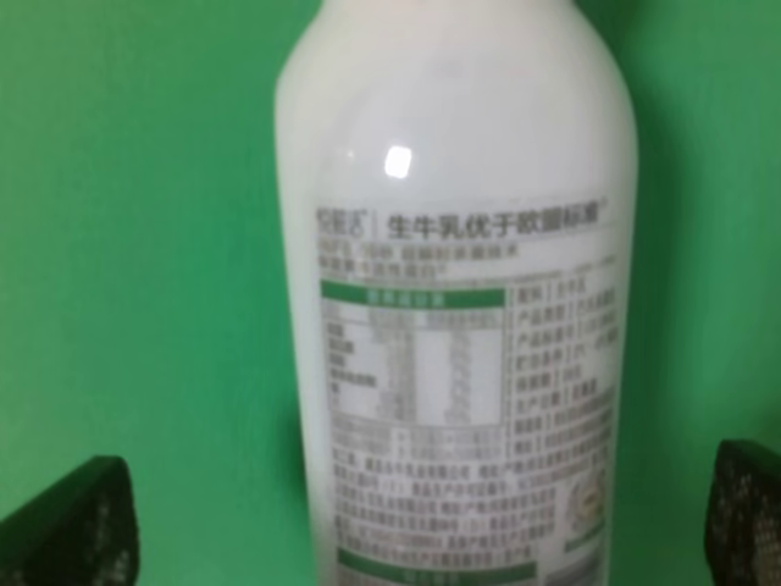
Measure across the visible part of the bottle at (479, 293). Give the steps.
Physical span: about 5.2 cm
Opposite edges: (289, 293), (627, 293)
Span in the image = 627 - 289 = 338 px
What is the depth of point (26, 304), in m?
0.16
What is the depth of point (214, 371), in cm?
16.8
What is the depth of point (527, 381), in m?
0.11
